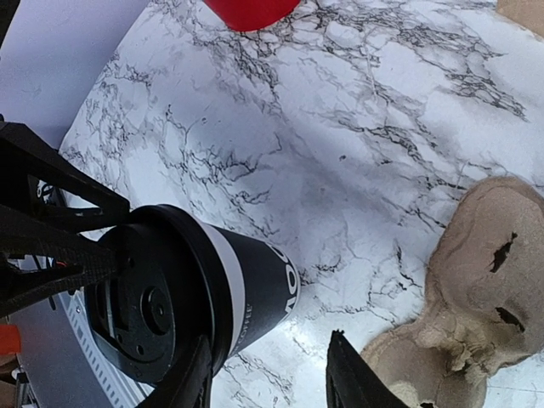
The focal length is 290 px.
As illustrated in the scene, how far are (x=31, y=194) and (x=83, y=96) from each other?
0.45m

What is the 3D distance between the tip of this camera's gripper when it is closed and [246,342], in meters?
0.04

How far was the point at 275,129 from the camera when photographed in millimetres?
237

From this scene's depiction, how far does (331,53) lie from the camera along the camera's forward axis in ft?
0.73

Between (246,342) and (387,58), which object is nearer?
(246,342)

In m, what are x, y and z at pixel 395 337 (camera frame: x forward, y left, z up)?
(0.160, -0.083, -0.086)

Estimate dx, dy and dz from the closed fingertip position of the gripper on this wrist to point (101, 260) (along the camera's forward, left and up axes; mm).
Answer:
(12, 68, 28)

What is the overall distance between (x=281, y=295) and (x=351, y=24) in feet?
0.75

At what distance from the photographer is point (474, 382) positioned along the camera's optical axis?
0.12 meters

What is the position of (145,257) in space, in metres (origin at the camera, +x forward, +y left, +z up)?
(0.104, 0.045, -0.021)

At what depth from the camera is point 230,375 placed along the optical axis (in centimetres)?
21.7

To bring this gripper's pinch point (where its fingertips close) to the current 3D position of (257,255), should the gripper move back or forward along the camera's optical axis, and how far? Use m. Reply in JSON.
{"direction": "forward", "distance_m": 0.058}

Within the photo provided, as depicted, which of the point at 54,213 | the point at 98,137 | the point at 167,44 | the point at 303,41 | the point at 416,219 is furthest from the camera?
the point at 98,137

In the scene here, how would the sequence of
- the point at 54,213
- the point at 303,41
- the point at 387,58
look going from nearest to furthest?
the point at 54,213
the point at 387,58
the point at 303,41

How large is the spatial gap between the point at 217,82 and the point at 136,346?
0.25 meters

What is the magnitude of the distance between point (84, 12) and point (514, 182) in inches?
23.94

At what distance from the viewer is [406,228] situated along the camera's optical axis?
177 millimetres

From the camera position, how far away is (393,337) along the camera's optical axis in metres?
0.16

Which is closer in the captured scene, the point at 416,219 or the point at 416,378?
the point at 416,378

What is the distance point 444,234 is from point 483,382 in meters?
0.10

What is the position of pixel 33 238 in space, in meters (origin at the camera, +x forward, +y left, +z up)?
(0.085, 0.085, -0.014)

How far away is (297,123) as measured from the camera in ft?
0.75

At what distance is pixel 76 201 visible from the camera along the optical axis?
38.7cm

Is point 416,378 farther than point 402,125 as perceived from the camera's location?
No

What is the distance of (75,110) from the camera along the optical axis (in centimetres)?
46.9

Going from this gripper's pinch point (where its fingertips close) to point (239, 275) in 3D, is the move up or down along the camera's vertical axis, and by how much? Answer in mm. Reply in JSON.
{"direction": "up", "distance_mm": 21}

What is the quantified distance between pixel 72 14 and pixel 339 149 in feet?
1.63
